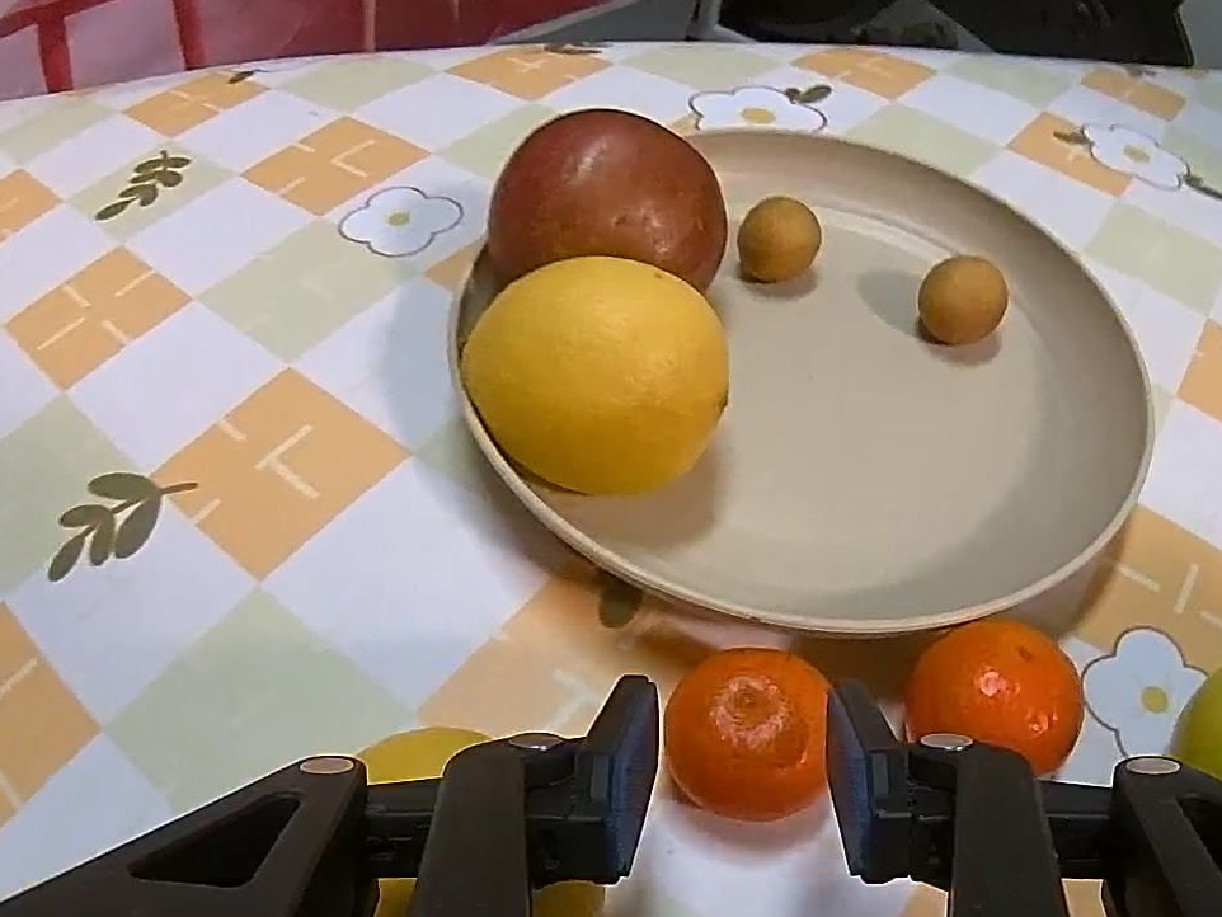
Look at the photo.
To bring the lemon at (597, 366) to the beige plate at (879, 480), should the robot move it toward the left or the right side of the image?
right
where is the lemon at (597, 366) relative to the orange at (745, 720) in camera left/right, up/down, forward/back terms?
left: 3.2 centimetres, then up: 7.1 centimetres, then forward: 2.4 centimetres
With an aperture of 9 centimetres, is the gripper too narrow for the lemon at (597, 366)?
no
With respect to the orange at (745, 720), does the beige plate at (879, 480) appear down or up in the frame?
up
